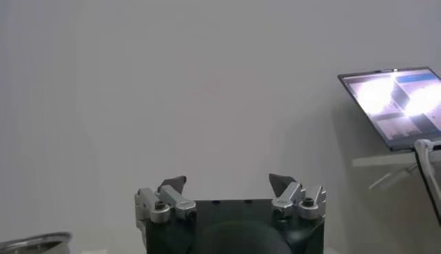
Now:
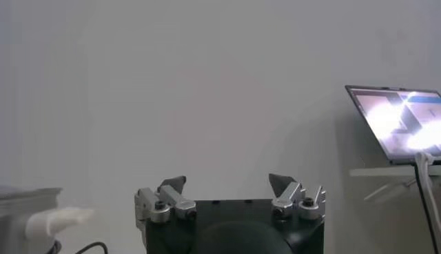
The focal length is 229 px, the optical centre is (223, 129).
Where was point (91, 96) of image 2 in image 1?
[85, 121]
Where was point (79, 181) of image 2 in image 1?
[85, 207]
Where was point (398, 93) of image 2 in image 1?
[391, 75]
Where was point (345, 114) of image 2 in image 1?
[342, 103]
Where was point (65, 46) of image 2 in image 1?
[50, 73]
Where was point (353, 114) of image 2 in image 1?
[349, 103]
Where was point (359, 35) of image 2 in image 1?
[346, 20]
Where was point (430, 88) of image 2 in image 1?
[422, 64]
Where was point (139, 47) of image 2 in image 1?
[126, 64]
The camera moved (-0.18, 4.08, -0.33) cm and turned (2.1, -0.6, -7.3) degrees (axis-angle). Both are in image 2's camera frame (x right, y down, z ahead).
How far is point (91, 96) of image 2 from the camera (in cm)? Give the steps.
Match in image 1: (85, 121)
Lens distortion: small
With the camera's turn undone = (85, 121) rotated by (-2.1, 0.6, 7.3) degrees = (90, 112)
Parallax in y = 112 − 96 = 16 px
Pixels from centre = 112 − 129 = -17 px
Depth = (focal length × move down − pixels from centre × move ahead) ÷ parallax = (229 × 4.08 − (-17) × (-0.33)) ÷ 16 = (934.32 − 5.61) ÷ 16 = 928.71 ÷ 16 = 58.0 cm
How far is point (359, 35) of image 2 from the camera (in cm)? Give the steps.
Match in image 1: (346, 20)
Lens distortion: small
With the camera's turn undone = (346, 20) rotated by (-2.1, 0.6, 7.3) degrees = (359, 46)
Parallax in y = 46 − 35 = 11 px
Pixels from centre = 46 − 129 = -83 px
Depth = (focal length × move down − pixels from centre × move ahead) ÷ parallax = (229 × 4.08 − (-83) × (-0.33)) ÷ 11 = (934.32 − 27.39) ÷ 11 = 906.93 ÷ 11 = 82.4 cm
